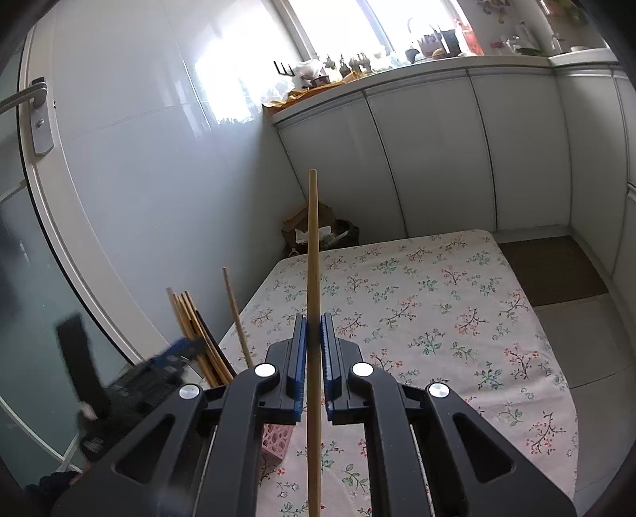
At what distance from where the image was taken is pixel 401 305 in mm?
405

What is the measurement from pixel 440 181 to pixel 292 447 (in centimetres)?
92.2

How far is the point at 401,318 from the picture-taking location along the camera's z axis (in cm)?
38.2

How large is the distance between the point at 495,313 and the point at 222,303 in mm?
643

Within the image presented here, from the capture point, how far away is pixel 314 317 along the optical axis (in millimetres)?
114

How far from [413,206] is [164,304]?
2.985 ft

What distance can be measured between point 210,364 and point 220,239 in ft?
1.55

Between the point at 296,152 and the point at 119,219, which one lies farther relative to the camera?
the point at 296,152

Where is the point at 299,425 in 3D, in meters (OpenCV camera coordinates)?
(-0.020, 0.219, 0.279)

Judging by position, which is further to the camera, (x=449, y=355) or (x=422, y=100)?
(x=422, y=100)

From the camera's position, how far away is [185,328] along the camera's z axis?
10.36 inches

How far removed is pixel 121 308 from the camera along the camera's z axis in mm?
308

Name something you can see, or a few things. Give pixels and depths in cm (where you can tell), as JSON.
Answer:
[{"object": "handle", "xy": [35, 115]}, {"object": "cluttered counter", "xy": [357, 67], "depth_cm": 109.2}, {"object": "single wooden chopstick", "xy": [312, 254], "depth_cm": 13.2}, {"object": "brown bag", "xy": [325, 230], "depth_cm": 78.7}, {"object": "holder", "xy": [276, 439], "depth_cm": 24.1}]

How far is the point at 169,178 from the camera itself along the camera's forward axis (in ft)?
1.71

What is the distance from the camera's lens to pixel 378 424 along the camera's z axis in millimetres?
52

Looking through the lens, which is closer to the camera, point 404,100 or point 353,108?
point 404,100

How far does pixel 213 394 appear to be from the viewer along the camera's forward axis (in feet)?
0.22

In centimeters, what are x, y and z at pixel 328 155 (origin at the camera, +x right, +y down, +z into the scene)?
(6.0, -43.5, 91.7)
